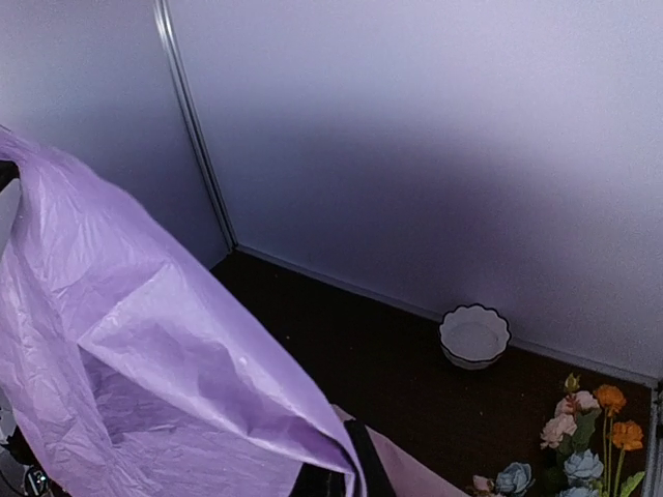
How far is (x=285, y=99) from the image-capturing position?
65.7 cm

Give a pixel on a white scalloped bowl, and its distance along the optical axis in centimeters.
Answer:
(476, 335), 63.7 centimeters

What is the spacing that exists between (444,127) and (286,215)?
459 millimetres

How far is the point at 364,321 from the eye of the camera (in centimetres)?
73.3

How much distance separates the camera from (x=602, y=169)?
0.392 metres

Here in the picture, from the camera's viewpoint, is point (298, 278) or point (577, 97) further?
point (298, 278)

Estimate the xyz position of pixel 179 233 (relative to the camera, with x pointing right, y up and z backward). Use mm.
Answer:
(-436, 36, -913)

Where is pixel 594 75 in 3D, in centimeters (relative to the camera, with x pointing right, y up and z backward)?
(33.7, 22.4, -33.5)

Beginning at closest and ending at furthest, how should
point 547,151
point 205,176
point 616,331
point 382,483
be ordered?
point 382,483
point 547,151
point 616,331
point 205,176

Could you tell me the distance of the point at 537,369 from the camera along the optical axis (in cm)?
55.7

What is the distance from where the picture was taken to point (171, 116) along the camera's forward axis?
0.803 metres

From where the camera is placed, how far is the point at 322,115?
629 millimetres

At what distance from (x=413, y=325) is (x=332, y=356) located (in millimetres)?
179

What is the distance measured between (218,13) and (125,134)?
35.3 centimetres

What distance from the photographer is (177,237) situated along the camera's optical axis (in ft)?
2.995

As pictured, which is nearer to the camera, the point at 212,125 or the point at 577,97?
the point at 577,97

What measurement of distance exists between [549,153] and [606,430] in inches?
18.33

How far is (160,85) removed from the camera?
0.747 metres
